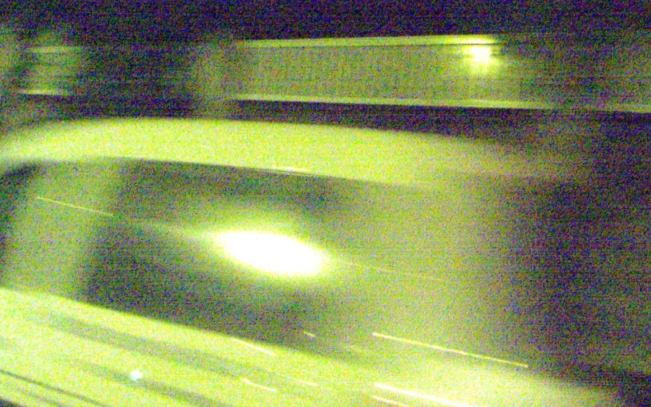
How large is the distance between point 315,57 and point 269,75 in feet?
1.99

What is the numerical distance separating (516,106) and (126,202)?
4.26 meters

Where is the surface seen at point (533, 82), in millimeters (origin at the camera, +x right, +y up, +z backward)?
(1818, 1014, -6097)

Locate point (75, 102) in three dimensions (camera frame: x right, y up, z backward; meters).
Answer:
(-3.18, 1.24, -9.28)

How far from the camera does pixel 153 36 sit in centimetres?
810

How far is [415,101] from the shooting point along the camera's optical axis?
6643 mm

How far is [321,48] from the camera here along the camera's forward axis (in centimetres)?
737

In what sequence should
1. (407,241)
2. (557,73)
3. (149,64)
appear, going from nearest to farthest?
(407,241) < (557,73) < (149,64)

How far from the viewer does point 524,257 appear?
2.13 m

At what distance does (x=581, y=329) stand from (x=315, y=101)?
5.20 meters

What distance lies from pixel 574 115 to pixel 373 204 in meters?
3.48

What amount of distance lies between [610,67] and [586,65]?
192mm

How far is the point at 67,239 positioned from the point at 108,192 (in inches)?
9.4

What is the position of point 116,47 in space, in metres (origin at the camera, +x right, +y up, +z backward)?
(-2.35, 1.70, -8.21)

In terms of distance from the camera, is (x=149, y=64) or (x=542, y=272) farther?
(x=149, y=64)

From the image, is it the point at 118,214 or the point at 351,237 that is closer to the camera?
the point at 351,237

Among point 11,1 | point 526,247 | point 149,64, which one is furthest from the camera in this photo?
point 11,1

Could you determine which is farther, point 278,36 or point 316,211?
point 278,36

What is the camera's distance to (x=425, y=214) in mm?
2054

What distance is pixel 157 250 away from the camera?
245 centimetres

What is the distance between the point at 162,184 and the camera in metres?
2.56

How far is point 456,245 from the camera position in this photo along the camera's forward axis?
198 cm

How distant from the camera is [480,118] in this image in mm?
7162
